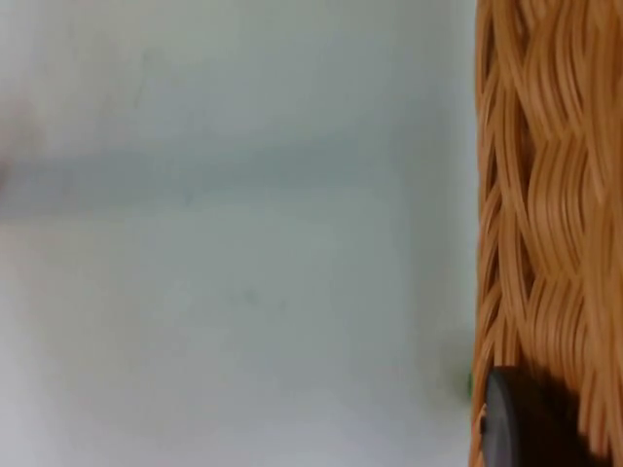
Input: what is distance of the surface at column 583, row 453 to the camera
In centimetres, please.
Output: 10.9 centimetres.
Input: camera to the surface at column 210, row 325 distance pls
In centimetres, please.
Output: 30.1 centimetres.
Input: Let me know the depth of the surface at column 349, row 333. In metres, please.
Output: 0.327 metres.
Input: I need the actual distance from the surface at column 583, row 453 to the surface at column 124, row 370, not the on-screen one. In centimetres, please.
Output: 22.7 centimetres.
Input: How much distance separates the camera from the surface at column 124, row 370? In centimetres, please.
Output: 28.6 centimetres.
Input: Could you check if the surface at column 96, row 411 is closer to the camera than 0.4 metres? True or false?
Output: True.
